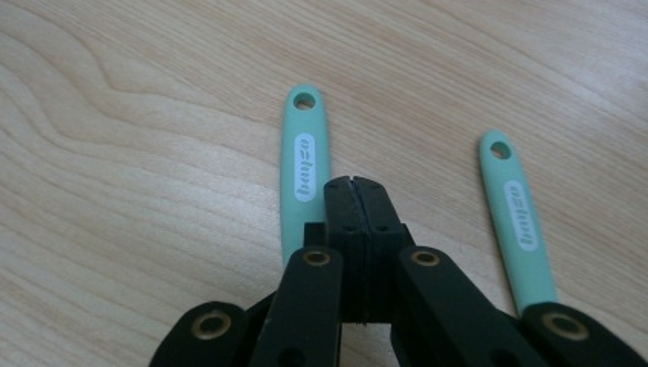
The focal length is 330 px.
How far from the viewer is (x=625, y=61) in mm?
143

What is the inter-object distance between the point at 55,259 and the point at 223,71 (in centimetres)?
8.8

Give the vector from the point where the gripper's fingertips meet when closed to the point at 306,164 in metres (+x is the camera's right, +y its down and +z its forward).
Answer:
(-0.015, -0.015, 0.001)

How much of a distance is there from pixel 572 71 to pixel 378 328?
0.441ft

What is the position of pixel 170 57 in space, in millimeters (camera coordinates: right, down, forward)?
(-62, -51, 133)

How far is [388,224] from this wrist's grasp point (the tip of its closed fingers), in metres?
0.034

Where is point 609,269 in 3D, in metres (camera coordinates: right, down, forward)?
(0.100, 0.030, 0.114)

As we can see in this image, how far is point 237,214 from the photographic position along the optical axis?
0.115m

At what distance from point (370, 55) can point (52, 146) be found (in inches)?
4.95

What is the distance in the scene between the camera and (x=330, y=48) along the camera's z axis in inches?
5.44

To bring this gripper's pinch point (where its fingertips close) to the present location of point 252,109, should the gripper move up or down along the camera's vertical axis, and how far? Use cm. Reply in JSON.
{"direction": "up", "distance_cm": 3.7}

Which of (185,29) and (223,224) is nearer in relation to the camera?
(223,224)

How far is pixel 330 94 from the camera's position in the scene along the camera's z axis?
13.1 centimetres

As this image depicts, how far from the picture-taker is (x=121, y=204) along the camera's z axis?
0.374 ft

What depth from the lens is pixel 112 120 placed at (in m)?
0.124

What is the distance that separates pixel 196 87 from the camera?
0.425 feet

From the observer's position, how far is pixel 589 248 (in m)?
0.116

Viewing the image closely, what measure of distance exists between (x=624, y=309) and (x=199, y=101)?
167 mm

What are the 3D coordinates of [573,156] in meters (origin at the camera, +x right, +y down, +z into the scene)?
(0.097, -0.011, 0.127)

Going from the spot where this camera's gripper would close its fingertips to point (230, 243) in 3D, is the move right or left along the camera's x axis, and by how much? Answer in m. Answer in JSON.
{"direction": "left", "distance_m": 0.040}

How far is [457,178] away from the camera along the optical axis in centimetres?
12.3

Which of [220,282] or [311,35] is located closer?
[220,282]

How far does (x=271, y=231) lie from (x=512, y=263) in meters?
0.080

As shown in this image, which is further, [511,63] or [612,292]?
[511,63]

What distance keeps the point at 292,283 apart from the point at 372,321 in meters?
0.029
